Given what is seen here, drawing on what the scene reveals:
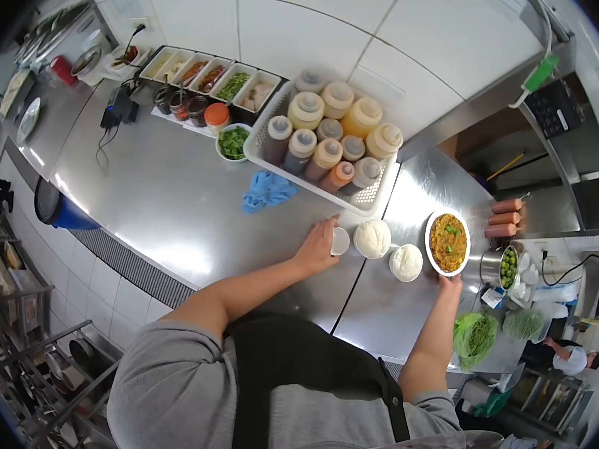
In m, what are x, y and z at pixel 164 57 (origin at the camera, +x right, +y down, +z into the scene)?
(-0.436, -0.539, 0.493)

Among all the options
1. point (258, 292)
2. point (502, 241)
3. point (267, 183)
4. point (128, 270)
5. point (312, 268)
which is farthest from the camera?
point (128, 270)

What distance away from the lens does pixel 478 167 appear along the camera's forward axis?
1589 mm

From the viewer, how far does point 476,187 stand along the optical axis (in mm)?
736

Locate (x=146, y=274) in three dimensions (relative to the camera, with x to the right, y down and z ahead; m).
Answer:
(-1.024, 0.326, 1.260)

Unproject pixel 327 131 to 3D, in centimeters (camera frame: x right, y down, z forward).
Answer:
(6.0, -20.0, 46.7)

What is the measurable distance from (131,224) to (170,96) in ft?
1.32

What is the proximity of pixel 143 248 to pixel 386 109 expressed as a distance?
30.54 inches

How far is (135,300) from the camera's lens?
4.102ft

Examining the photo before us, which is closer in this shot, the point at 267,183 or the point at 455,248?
the point at 267,183

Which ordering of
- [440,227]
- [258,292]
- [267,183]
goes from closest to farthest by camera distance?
[258,292] → [267,183] → [440,227]

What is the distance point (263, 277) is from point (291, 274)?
0.215 feet

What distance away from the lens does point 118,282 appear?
122.4 centimetres

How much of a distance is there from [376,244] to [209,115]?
0.54m

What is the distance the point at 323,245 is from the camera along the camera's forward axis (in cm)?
52.8

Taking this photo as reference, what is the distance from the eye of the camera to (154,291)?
1.26 metres

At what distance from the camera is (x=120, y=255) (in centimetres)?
123.2

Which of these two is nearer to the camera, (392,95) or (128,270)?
(392,95)

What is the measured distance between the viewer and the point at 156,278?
4.198ft

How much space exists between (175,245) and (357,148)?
0.54 meters

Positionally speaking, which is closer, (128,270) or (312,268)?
(312,268)

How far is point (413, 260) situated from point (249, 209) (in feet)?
1.51

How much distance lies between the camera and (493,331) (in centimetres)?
65.1
